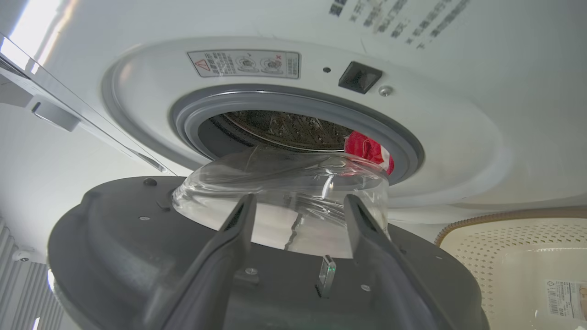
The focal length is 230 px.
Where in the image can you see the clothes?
(367, 149)

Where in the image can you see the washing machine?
[459,151]

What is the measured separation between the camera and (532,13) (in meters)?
0.084
